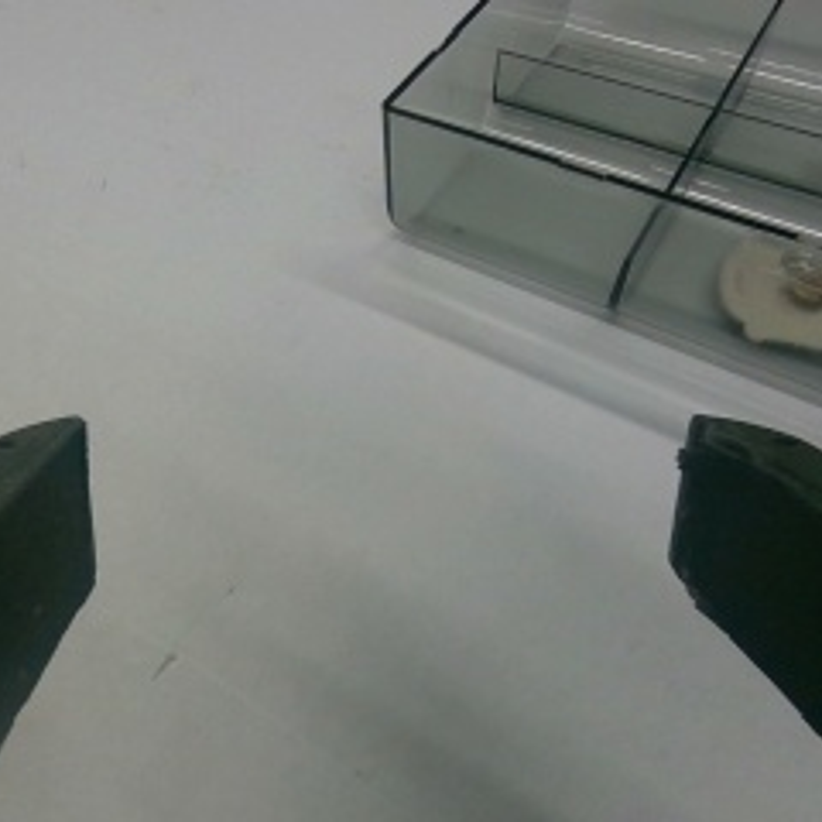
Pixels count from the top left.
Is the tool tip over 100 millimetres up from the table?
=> nope
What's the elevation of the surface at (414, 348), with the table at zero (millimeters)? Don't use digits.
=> zero millimetres
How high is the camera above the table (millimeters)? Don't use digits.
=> one hundred forty-six millimetres
